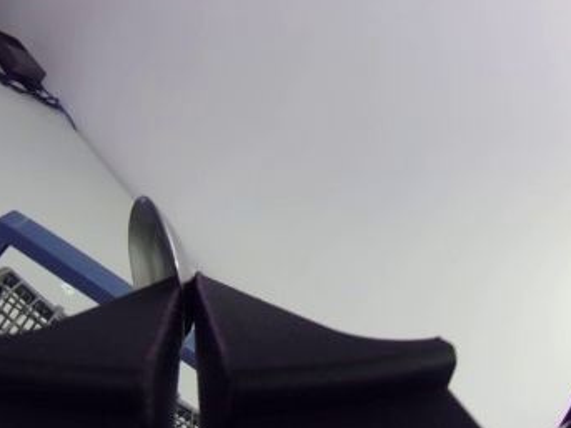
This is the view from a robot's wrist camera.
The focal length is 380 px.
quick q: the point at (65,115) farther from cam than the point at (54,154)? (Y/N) Y
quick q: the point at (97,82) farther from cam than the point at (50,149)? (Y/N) Y
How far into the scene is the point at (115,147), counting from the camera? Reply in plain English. Somewhere near 0.844 m.
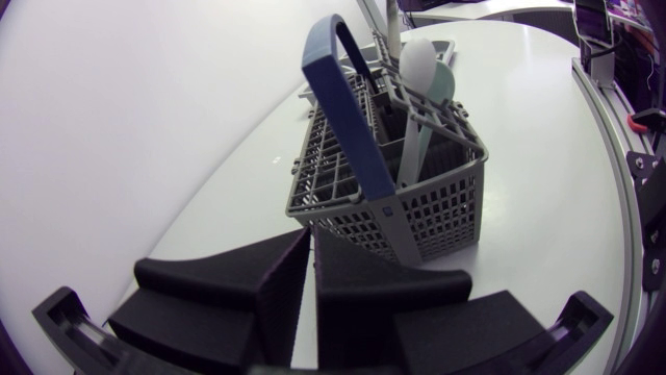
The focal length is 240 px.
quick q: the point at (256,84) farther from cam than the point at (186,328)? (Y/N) Y
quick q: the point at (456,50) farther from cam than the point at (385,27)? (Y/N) N
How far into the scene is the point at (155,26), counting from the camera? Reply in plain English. Somewhere near 0.468 m.
